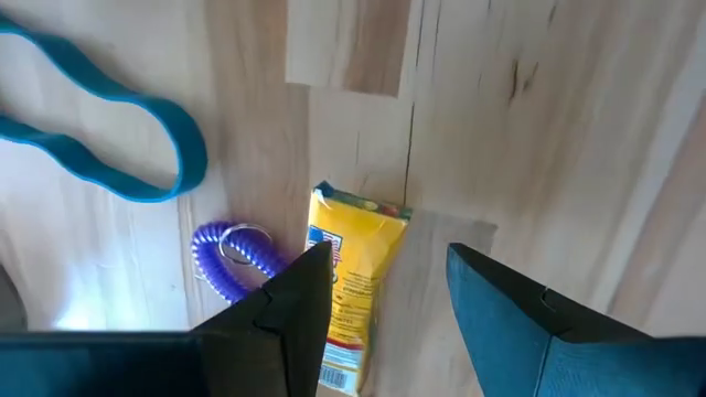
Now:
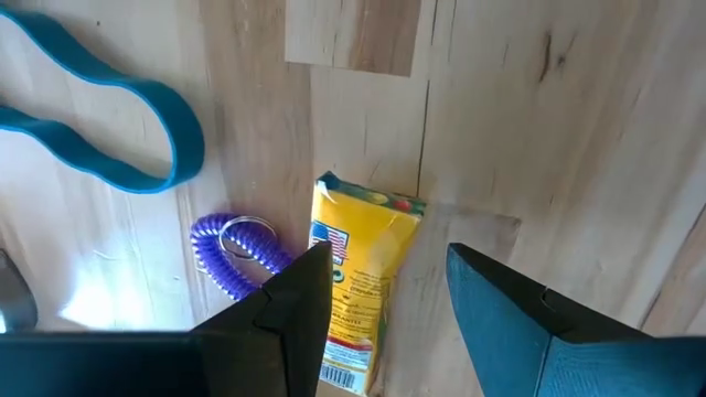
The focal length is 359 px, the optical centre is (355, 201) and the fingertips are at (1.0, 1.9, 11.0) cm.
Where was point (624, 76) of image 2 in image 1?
[580, 99]
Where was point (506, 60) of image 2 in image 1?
[480, 85]
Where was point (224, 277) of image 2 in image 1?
[222, 283]
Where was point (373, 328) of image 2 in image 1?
[364, 327]
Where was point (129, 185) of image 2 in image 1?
[133, 195]
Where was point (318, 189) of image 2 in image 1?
[315, 196]
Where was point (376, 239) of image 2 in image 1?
[367, 242]
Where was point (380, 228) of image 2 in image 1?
[371, 232]
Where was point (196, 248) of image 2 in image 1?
[196, 255]
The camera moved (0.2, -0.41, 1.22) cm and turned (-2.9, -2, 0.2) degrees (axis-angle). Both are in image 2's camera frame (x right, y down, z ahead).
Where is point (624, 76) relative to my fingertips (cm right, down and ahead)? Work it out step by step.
Match in image 1: (580, 99)
Lens distortion: small
Without the rotation = (580, 99) rotated by (2.9, 2, -0.2) degrees = (601, 76)
Disparity in x = 601 − 624 = -23 px
Pixels from centre = 601 − 355 = 246 px
Depth = (focal length × move right − pixels from centre × move ahead) ÷ disparity = (359 × 0.2 − 246 × 1.22) ÷ (-23) = (71.8 − 300.12) ÷ (-23) = -228.32 ÷ (-23) = 9.9 cm
Right of the camera ≈ 7.6 cm
Down from the camera ≈ -3.5 cm
Offset = (right, down, depth) − fingertips = (7.6, -3.5, 9.9) − (1.0, 1.9, 11.0) = (6.6, -5.4, -1.1) cm
Would the fingertips close on that exact spot? no
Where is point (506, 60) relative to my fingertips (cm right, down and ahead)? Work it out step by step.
Match in image 1: (480, 85)
Lens distortion: small
Without the rotation = (480, 85) rotated by (2.9, 2, -0.2) degrees = (496, 62)
Disparity in x = 496 − 506 = -10 px
Pixels from centre = 496 − 355 = 141 px
Depth = (focal length × move right − pixels from centre × move ahead) ÷ disparity = (359 × 0.2 − 141 × 1.22) ÷ (-10) = (71.8 − 172.02) ÷ (-10) = -100.22 ÷ (-10) = 10.0 cm
Right of the camera = (x − centre x) × depth ÷ focal length = (506 − 355) × 10.0 ÷ 359 = 4.2 cm
Down from the camera = (y − centre y) × depth ÷ focal length = (60 − 201) × 10.0 ÷ 359 = -3.9 cm
Offset = (right, down, depth) − fingertips = (4.2, -3.9, 10.0) − (1.0, 1.9, 11.0) = (3.2, -5.8, -1.0) cm
Would the fingertips close on that exact spot? no
